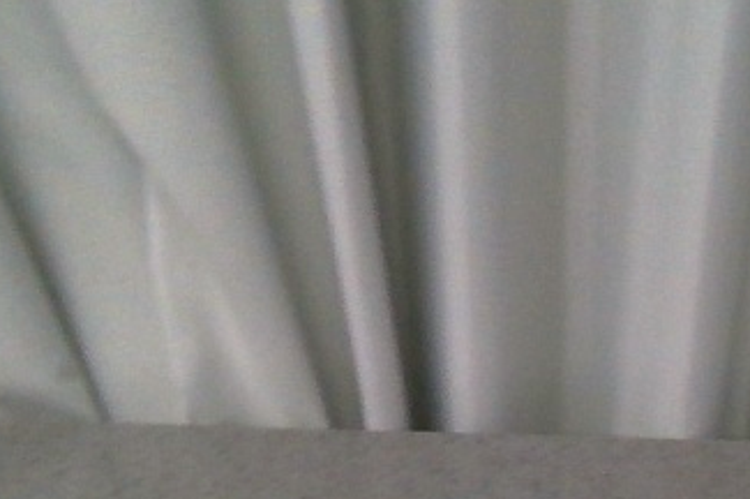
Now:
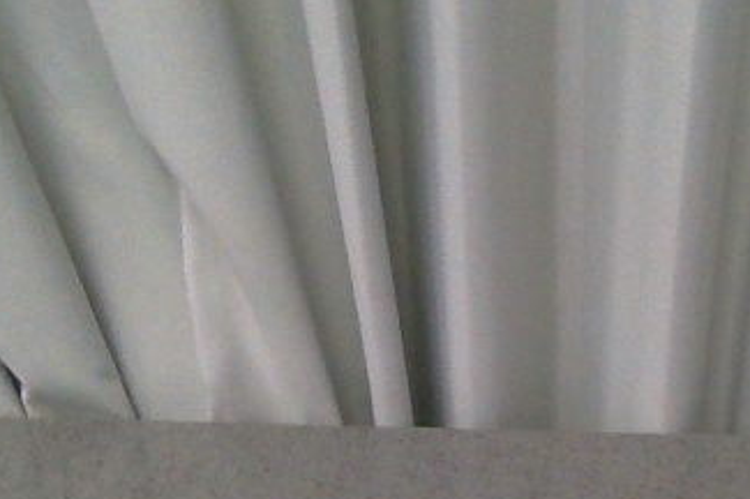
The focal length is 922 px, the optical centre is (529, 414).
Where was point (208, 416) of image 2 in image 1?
[181, 419]
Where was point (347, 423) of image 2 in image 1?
[335, 427]
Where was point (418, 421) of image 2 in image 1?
[414, 424]
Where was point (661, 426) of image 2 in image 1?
[681, 431]
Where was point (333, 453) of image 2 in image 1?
[320, 462]
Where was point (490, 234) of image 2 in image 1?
[494, 221]
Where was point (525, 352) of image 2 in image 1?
[531, 350]
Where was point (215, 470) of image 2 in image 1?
[189, 482]
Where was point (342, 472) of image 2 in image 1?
[330, 484]
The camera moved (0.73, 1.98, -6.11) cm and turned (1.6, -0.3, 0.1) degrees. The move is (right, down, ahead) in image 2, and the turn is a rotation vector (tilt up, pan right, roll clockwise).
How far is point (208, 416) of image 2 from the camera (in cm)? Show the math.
Same point in image 1: (181, 419)
Lens distortion: small
Corrected for the turn = (181, 419) rotated by (-1.6, 0.3, -0.1) degrees = (186, 445)
Parallax in y = 445 − 416 = 29 px
Pixels from centre = 445 − 414 = 31 px
Depth = (focal length × move down − pixels from centre × move ahead) ÷ parallax = (922 × 1.98 − 31 × (-6.11)) ÷ 29 = (1825.56 − (-189.41)) ÷ 29 = 2014.97 ÷ 29 = 69.5 cm
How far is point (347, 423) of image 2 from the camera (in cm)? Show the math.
Same point in image 1: (335, 427)
Lens distortion: small
Corrected for the turn = (335, 427) rotated by (-1.6, 0.3, -0.1) degrees = (340, 453)
Parallax in y = 453 − 423 = 30 px
Pixels from centre = 453 − 414 = 39 px
Depth = (focal length × move down − pixels from centre × move ahead) ÷ parallax = (922 × 1.98 − 39 × (-6.11)) ÷ 30 = (1825.56 − (-238.29)) ÷ 30 = 2063.85 ÷ 30 = 68.8 cm
